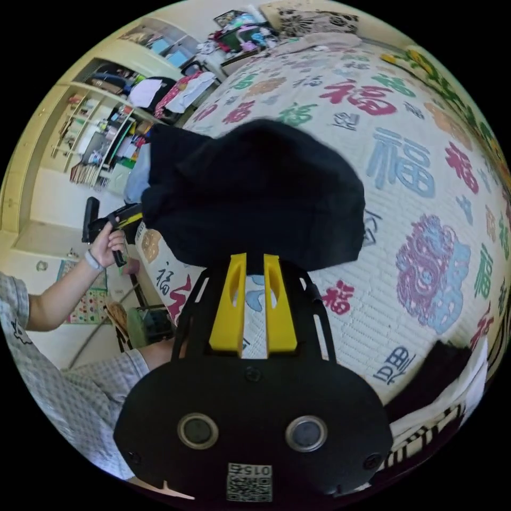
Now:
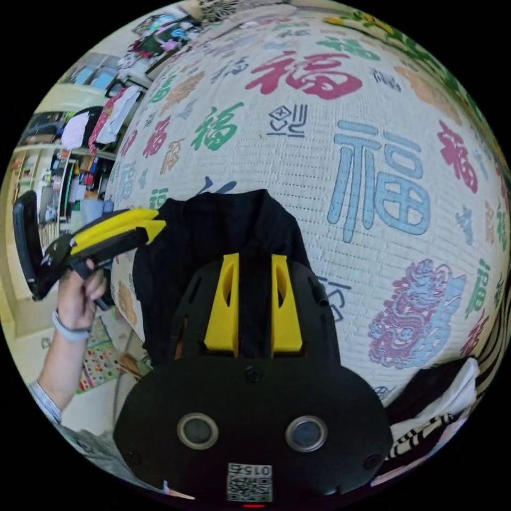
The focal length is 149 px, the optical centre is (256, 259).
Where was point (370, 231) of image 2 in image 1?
[393, 185]
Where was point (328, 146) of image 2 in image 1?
[369, 138]
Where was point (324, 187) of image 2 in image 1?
[364, 157]
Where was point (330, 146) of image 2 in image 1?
[370, 138]
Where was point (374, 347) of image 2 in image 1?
[401, 282]
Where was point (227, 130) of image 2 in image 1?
[304, 116]
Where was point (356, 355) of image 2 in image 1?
[386, 287]
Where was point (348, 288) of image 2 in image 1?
[380, 218]
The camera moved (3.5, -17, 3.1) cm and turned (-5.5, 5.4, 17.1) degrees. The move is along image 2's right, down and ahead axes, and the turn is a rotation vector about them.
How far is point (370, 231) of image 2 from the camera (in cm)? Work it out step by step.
In image 1: (393, 185)
Lens distortion: too large to triangulate
Depth by eye ~ 14.3 cm
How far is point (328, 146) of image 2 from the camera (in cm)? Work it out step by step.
In image 1: (369, 138)
Lens distortion: too large to triangulate
Depth by eye ~ 14.7 cm
